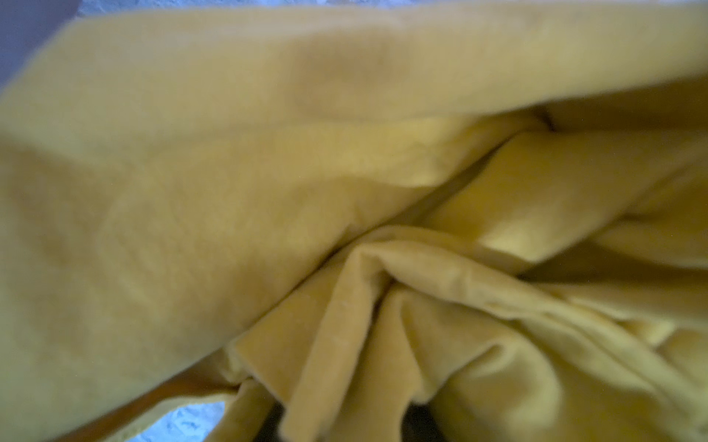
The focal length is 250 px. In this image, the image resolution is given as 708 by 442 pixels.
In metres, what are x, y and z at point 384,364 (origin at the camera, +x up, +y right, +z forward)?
(-0.037, 0.011, 0.071)

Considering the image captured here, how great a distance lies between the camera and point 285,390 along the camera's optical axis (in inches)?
2.86

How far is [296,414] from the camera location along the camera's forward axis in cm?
6.2

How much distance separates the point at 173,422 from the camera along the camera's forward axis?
110mm

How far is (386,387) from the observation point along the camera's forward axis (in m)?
0.07

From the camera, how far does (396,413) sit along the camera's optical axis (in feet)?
0.21

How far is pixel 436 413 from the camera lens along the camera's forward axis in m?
0.07

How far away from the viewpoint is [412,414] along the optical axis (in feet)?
0.21

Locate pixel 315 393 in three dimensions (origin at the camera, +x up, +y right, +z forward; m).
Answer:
(-0.040, -0.008, 0.063)

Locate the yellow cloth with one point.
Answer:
[344, 191]

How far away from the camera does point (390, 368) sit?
0.229 feet
